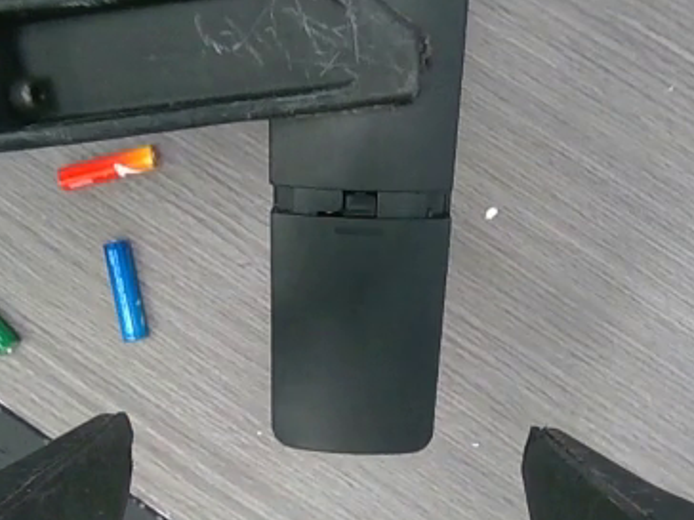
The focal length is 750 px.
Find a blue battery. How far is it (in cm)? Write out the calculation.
Pixel: (121, 265)
Opposite edges: (116, 240), (135, 339)
Apparent size = √((135 − 116)² + (339 − 240)²) = 101 px
Actual size ≈ 4.2 cm
Distance from the camera = focal length × actual size / apparent size = 750 × 4.2 / 101 = 31.2 cm
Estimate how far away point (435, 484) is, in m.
0.319
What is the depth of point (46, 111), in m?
0.139
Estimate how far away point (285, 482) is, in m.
0.326
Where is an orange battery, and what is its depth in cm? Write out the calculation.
Pixel: (138, 160)
Opposite edges: (58, 182), (157, 155)
Apparent size = √((157 − 58)² + (182 − 155)²) = 103 px
Actual size ≈ 4.5 cm
Distance from the camera = focal length × actual size / apparent size = 750 × 4.5 / 103 = 32.8 cm
